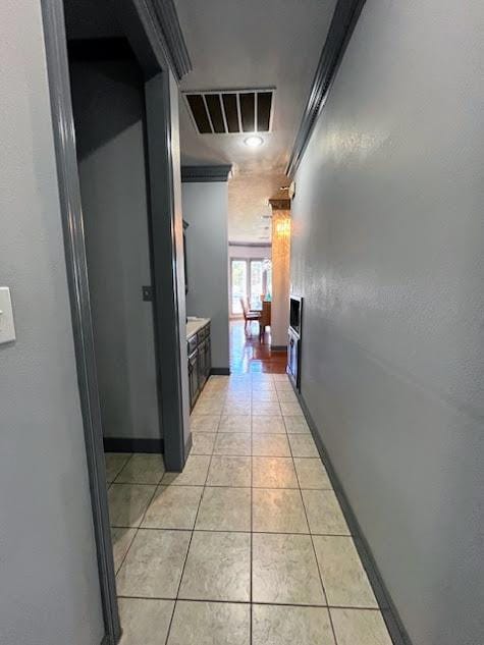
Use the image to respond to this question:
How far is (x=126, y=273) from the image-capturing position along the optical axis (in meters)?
1.97

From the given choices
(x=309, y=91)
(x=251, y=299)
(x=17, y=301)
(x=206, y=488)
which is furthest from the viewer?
(x=251, y=299)

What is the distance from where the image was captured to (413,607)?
943 millimetres

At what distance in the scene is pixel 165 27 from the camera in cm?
150

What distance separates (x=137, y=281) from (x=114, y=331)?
0.40 m

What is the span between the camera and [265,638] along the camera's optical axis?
1055 mm

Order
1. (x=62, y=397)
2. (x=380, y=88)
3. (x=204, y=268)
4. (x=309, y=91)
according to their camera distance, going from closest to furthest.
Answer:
(x=62, y=397), (x=380, y=88), (x=309, y=91), (x=204, y=268)

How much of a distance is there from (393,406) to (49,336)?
45.6 inches

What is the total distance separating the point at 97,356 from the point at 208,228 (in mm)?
2364

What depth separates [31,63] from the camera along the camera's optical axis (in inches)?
26.6

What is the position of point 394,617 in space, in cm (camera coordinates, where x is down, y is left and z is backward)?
(110, -57, -105)

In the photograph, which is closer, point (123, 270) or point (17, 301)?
point (17, 301)

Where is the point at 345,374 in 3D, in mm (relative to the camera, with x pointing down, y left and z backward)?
(296, -591, -1604)

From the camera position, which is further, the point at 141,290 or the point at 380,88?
the point at 141,290

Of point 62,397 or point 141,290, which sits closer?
point 62,397

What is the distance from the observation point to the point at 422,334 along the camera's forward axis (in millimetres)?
888

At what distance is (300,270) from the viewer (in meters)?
3.14

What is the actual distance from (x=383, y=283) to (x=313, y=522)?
4.44 ft

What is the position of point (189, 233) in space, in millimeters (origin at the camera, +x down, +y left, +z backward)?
(-1199, 717, -3812)

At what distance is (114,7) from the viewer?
125 centimetres

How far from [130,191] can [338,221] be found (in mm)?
1371

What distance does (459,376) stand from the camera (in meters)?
0.74

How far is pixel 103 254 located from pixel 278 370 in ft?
10.1
